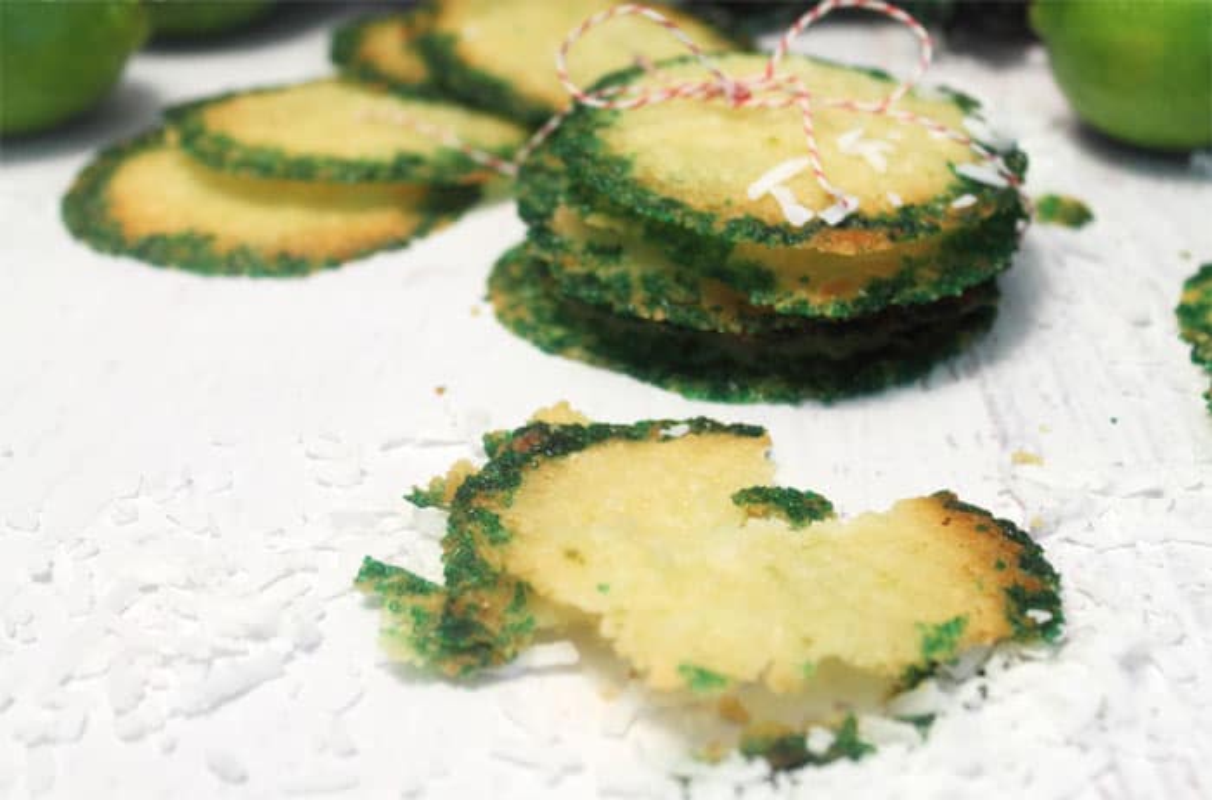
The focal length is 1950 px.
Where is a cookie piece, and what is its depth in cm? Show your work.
Pixel: (717, 565)
Edge pixels: (369, 565), (1060, 606)
Span in the image = sqrt((1060 - 369)^2 + (606 - 565)^2) = 692 px
Real span ≈ 6.4 cm
Depth = focal length * real span / span in the image = 1950 * 6.4 / 692 = 18.0 cm
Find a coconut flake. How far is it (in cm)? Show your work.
Pixel: (231, 683)
Edge pixels: (182, 707), (281, 658)
Span in the image = sqrt((281 - 182)^2 + (707 - 658)^2) = 110 px
Real span ≈ 1.0 cm
Depth = focal length * real span / span in the image = 1950 * 1.0 / 110 = 17.7 cm
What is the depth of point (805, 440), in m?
0.209
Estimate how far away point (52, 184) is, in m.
0.265
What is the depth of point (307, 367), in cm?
22.2
